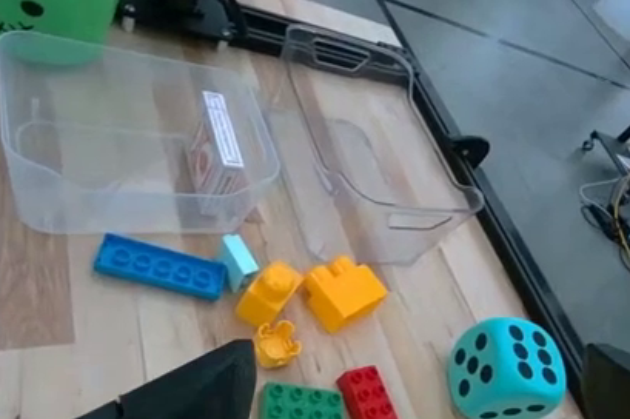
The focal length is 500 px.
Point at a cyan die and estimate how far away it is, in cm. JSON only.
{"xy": [506, 372], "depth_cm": 44.0}
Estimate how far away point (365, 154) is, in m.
0.657
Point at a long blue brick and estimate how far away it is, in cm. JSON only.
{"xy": [133, 259], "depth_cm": 39.8}
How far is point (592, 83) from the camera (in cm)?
475.0
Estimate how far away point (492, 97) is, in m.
3.452
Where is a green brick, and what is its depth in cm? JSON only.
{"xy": [301, 410], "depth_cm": 38.4}
